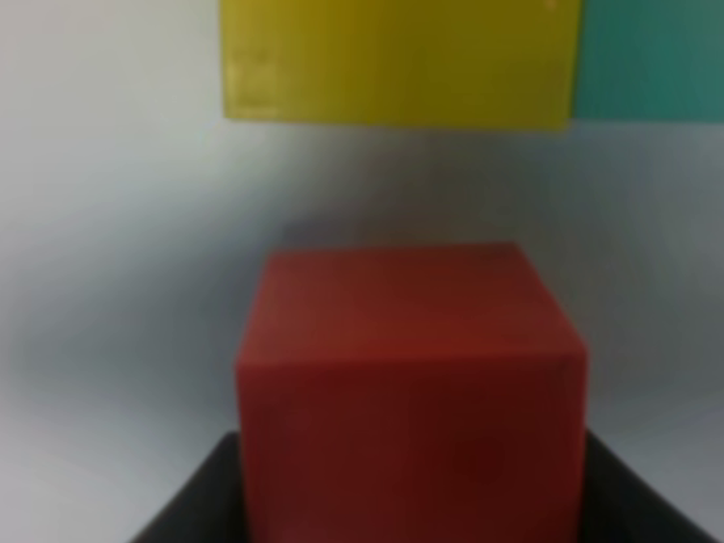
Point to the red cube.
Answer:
(405, 383)

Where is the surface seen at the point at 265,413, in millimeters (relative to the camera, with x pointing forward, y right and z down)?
(98, -12, 18)

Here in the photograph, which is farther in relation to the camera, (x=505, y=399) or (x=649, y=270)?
(x=649, y=270)

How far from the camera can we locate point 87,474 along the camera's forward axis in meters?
0.103

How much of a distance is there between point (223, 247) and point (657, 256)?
0.247 feet

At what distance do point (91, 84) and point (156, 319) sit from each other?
0.135 ft

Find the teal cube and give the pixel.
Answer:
(682,34)

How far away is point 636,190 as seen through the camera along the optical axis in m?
0.135

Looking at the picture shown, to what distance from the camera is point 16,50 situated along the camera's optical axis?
13.0 cm

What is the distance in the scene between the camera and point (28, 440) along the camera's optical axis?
0.477 ft

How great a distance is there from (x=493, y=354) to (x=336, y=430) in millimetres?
22

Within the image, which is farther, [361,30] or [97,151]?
[97,151]

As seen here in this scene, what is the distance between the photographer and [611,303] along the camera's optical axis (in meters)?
0.139

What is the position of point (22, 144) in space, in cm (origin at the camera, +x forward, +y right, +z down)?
(13.4, -5.7, -2.1)

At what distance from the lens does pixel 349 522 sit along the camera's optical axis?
0.104m

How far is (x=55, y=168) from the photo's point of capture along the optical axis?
0.441 ft

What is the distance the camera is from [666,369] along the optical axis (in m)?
0.142

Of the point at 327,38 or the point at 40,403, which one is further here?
the point at 40,403

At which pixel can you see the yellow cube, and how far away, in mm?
(400, 34), 92 mm

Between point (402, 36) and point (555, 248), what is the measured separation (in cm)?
5.9
